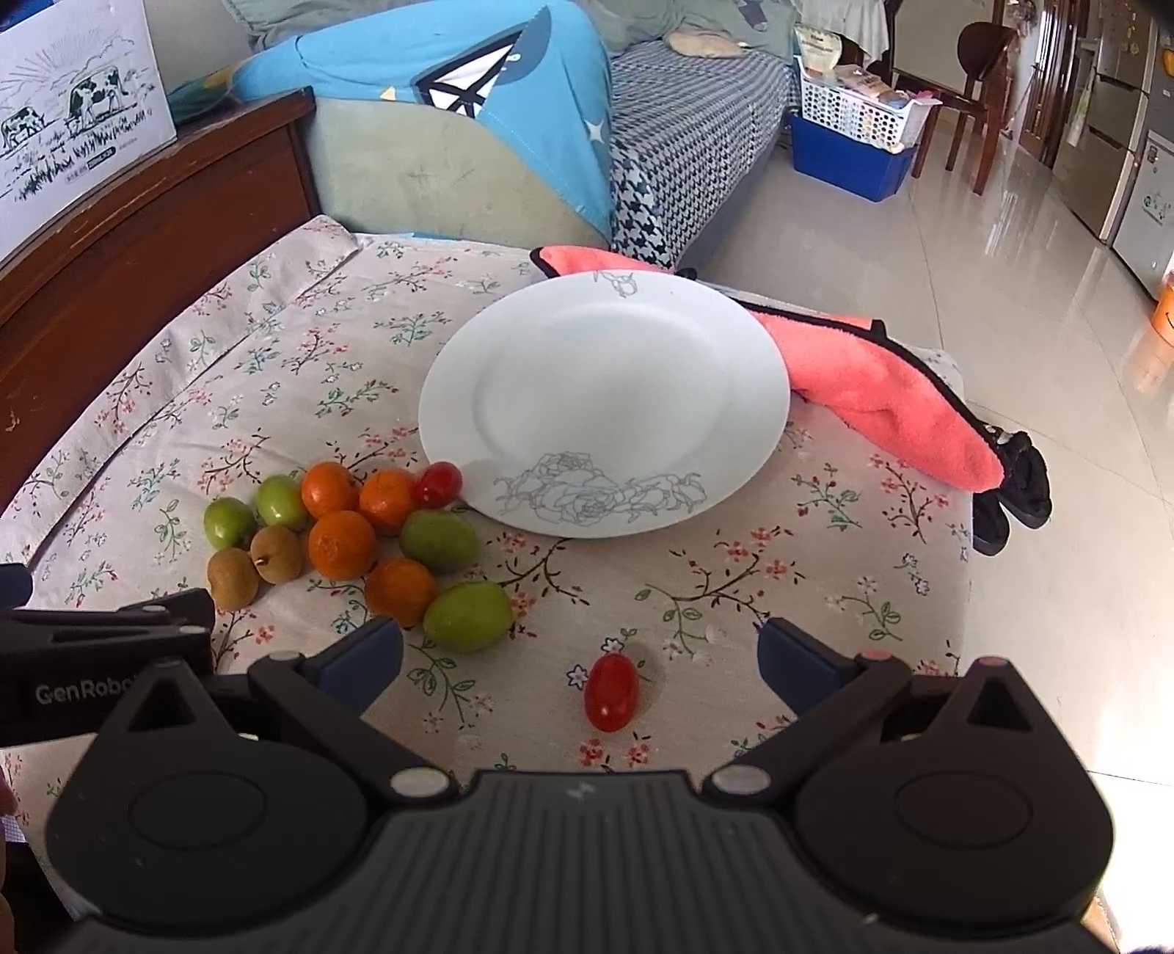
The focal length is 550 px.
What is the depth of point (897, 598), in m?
0.231
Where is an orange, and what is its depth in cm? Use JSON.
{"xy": [340, 548], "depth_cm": 23.0}
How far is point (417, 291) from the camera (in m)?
0.421
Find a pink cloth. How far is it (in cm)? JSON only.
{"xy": [845, 365], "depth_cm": 28.2}
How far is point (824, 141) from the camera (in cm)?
133.8
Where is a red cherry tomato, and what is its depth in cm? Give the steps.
Location: (613, 680)
Endpoints: (584, 691), (638, 694)
Apparent size = √((638 − 584)² + (694 − 691)²) = 54 px
Physical size ≈ 2.1 cm
Depth = focal length × physical size / apparent size = 550 × 2.1 / 54 = 21.4 cm
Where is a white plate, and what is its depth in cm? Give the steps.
Location: (596, 402)
Endpoints: (420, 430), (787, 377)
Apparent size = √((787 − 420)² + (430 − 377)²) = 371 px
Physical size ≈ 20.6 cm
Depth = focal length × physical size / apparent size = 550 × 20.6 / 371 = 30.5 cm
